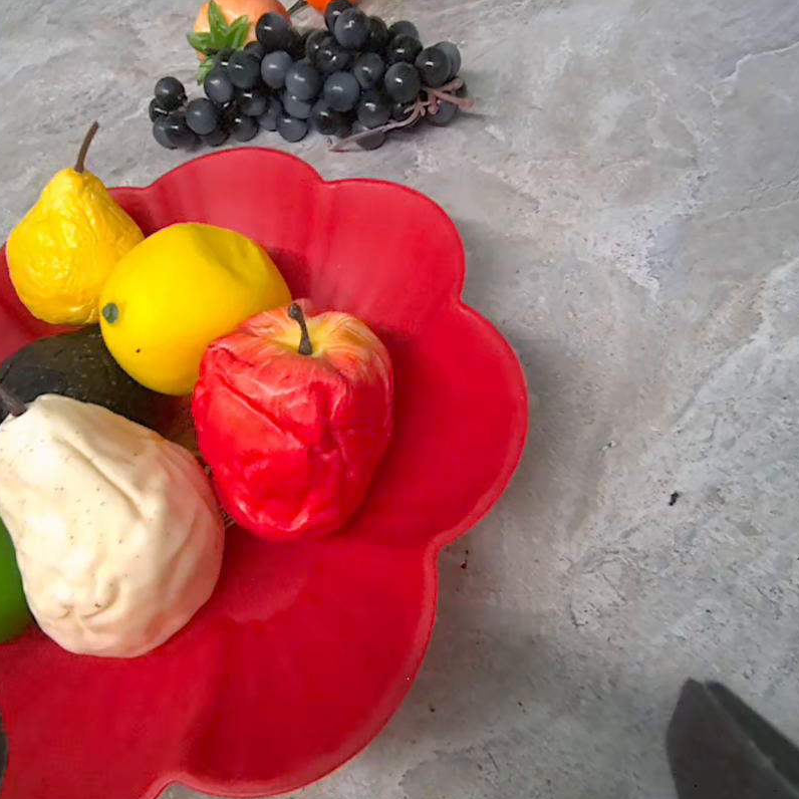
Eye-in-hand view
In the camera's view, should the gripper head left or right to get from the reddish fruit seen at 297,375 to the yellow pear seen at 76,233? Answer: Left.
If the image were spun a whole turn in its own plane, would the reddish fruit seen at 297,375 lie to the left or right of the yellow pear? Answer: Right.
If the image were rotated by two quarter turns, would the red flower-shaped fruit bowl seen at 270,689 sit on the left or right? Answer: Right.
